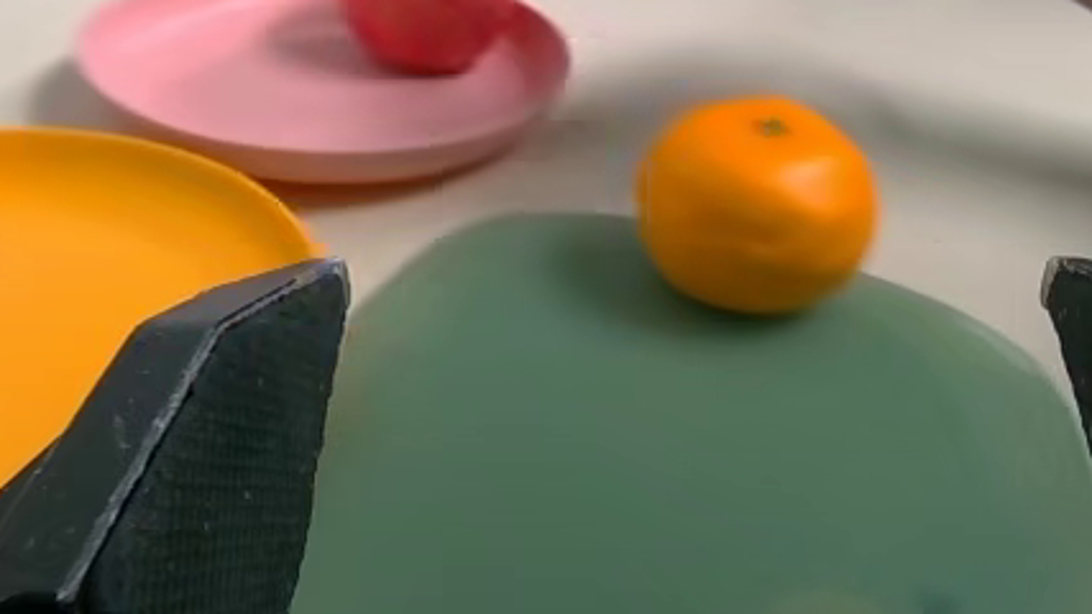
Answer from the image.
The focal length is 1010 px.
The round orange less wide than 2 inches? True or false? False.
